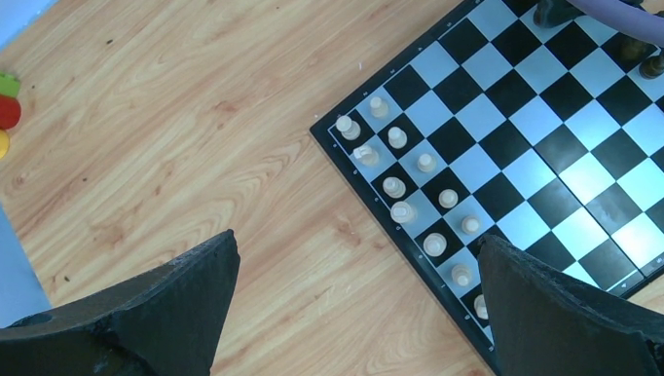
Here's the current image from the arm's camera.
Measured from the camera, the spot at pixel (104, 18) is 0.496m away.
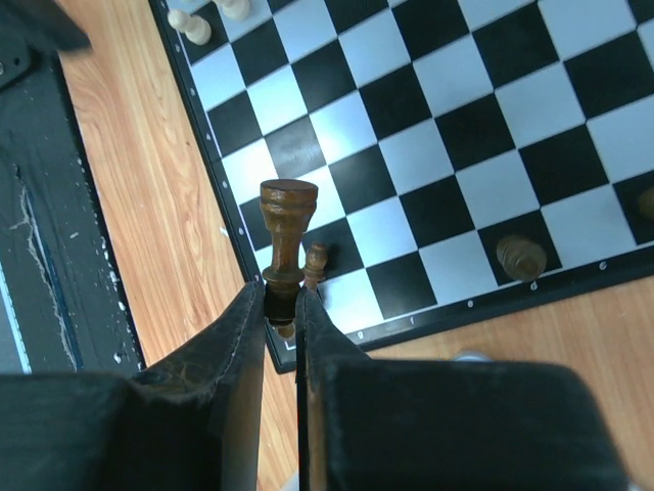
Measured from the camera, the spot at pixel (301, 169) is 0.261m away.
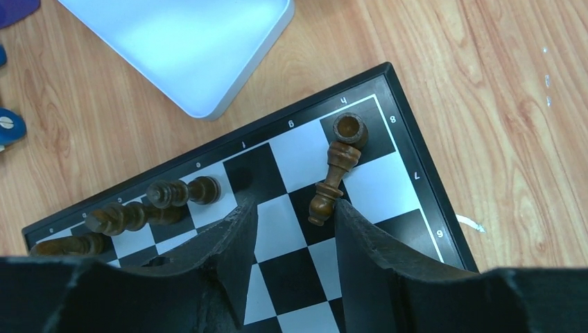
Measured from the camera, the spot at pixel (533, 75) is 0.157m away.
